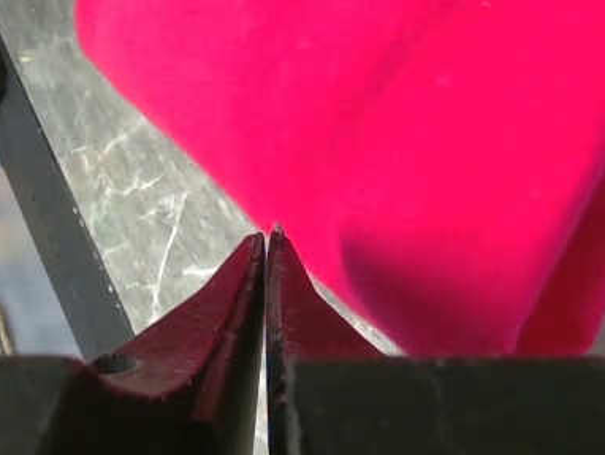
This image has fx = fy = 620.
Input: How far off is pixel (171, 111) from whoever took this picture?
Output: 0.207 meters
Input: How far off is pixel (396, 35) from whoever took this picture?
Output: 0.128 meters
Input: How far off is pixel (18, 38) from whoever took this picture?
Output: 0.446 meters
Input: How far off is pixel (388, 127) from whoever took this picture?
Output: 0.136 meters
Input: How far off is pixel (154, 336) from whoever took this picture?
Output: 0.087 meters
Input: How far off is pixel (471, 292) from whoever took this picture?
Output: 0.129 meters
